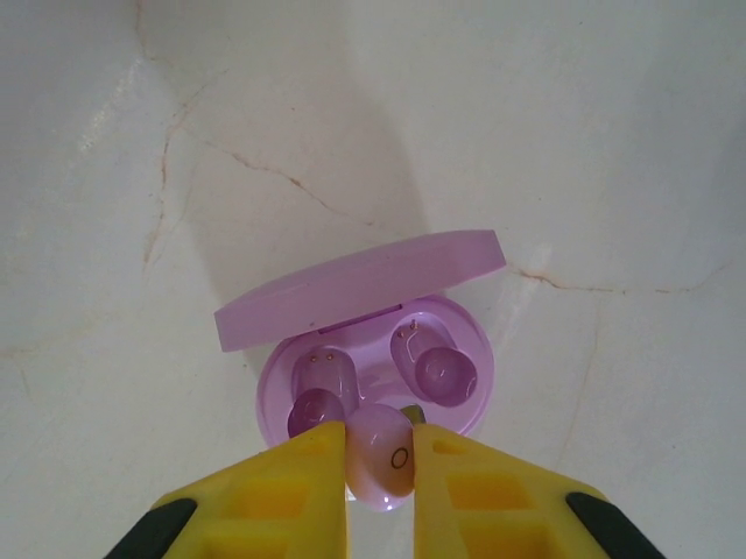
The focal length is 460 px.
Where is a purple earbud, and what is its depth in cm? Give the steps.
Pixel: (384, 467)
Edges: (379, 404), (379, 510)
Apparent span = 510 − 404 = 106 px
Actual span ≈ 2.0 cm
Distance = focal length × actual span / apparent span = 460 × 2.0 / 106 = 8.7 cm
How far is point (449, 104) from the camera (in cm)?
13.6
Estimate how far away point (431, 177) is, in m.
0.13
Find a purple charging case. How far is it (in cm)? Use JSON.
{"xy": [466, 351], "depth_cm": 11.7}
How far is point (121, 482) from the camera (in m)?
0.11
